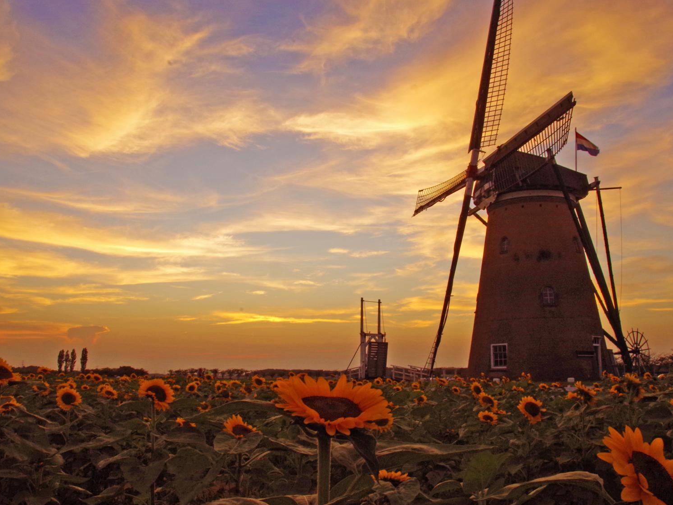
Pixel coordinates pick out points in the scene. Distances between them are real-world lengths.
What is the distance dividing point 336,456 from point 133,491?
3664mm

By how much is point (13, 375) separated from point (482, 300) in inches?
852

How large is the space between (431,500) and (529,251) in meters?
21.6

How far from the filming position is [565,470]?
4.45 m

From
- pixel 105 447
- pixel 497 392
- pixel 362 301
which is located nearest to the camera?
pixel 105 447

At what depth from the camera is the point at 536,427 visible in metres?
5.21

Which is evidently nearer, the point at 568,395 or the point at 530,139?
the point at 568,395

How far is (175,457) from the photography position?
2586 mm

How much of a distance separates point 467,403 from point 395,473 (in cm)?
374

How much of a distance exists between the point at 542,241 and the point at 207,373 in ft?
52.0

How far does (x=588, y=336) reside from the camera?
71.5ft

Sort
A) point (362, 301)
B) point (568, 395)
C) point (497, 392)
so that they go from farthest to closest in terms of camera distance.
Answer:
point (362, 301)
point (497, 392)
point (568, 395)

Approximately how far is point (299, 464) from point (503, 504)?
1441 mm

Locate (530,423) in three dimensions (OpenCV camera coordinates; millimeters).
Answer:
(1656, 1453, 4686)

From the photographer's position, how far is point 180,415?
4600 millimetres

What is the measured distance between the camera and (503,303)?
2270 cm

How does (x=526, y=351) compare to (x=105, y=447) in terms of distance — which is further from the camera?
(x=526, y=351)

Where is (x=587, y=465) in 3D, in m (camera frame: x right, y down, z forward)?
(2.05, 1.74, 4.50)

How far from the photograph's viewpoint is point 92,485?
5.26m

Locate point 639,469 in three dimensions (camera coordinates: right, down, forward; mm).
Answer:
(966, 690, 1755)

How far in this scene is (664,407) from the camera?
4.81 metres

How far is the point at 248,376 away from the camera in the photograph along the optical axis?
20.0 metres

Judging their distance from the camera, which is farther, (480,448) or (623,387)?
(623,387)
